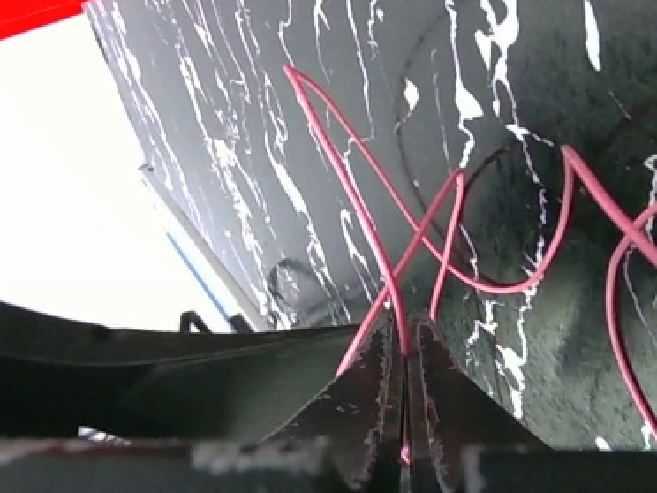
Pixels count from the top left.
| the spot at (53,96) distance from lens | 60 cm. |
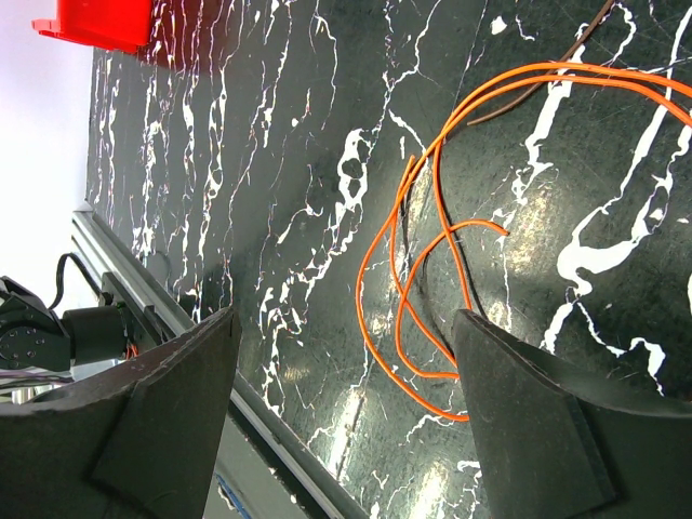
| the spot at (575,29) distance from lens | 15 cm. |
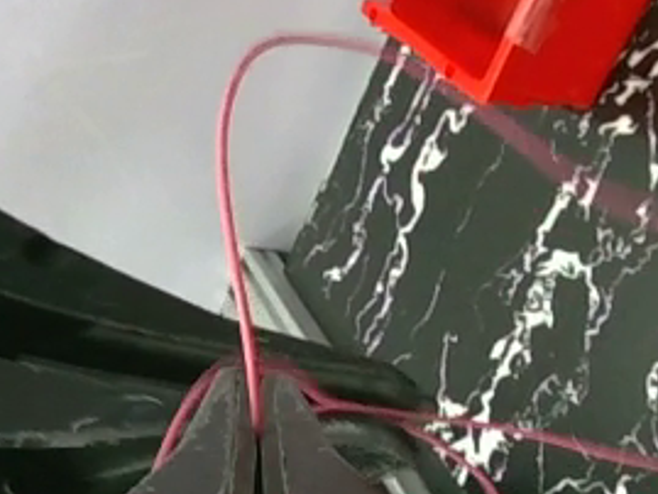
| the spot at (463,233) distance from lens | 60 cm. |
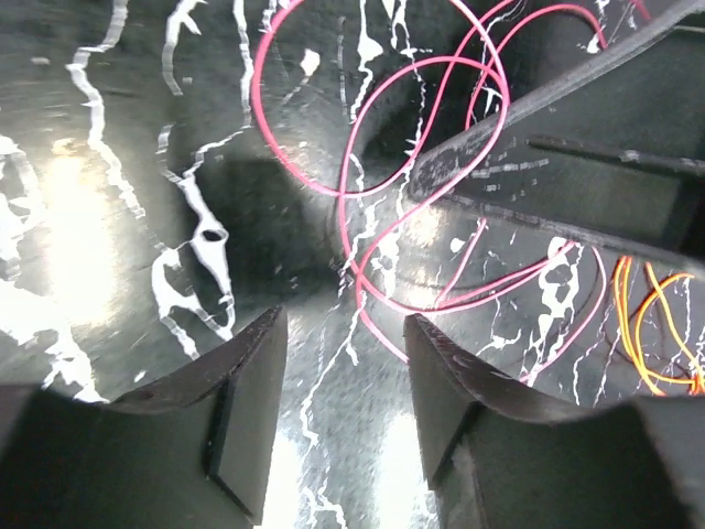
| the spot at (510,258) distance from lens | 19 cm. |
